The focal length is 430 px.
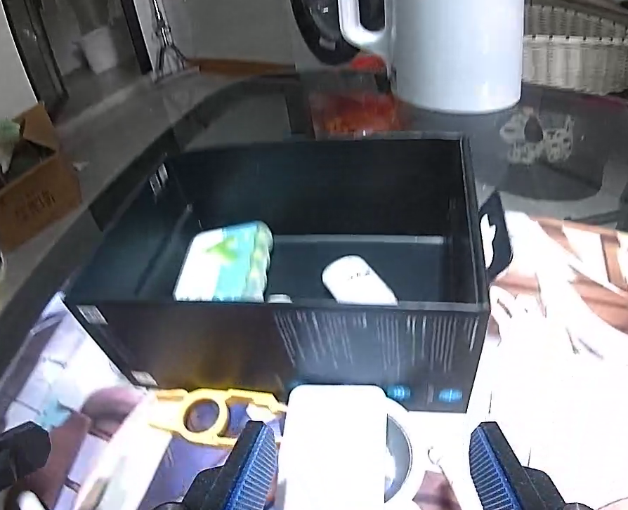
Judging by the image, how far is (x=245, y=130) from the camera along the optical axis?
0.451 meters

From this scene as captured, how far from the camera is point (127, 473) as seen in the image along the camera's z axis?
179 mm

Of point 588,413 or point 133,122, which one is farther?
point 133,122

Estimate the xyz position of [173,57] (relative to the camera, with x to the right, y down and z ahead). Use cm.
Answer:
(-83.1, -116.0, 223.3)

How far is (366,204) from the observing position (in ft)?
0.814

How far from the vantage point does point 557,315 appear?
7.96 inches

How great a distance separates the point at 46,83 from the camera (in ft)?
7.076

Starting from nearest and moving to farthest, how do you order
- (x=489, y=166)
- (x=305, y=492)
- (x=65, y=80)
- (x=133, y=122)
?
(x=305, y=492)
(x=489, y=166)
(x=133, y=122)
(x=65, y=80)

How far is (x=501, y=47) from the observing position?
0.360 m

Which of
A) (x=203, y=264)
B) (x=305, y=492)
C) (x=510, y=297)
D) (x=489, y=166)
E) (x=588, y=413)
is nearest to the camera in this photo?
(x=305, y=492)

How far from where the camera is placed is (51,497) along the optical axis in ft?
0.566

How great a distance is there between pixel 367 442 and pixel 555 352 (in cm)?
11.1

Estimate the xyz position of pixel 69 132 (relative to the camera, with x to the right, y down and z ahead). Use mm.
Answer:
(-1356, -721, 2049)

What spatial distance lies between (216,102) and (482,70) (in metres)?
0.338

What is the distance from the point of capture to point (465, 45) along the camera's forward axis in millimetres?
360

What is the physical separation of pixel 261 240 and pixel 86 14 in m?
4.199

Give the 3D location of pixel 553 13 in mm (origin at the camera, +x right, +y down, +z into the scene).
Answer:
(589, -674, 884)

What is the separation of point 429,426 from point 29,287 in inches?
13.28

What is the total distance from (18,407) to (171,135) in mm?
355

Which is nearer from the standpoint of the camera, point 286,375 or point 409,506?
point 409,506

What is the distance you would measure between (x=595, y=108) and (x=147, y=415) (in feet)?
1.681

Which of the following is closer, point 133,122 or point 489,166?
point 489,166

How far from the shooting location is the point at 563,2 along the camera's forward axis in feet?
2.932
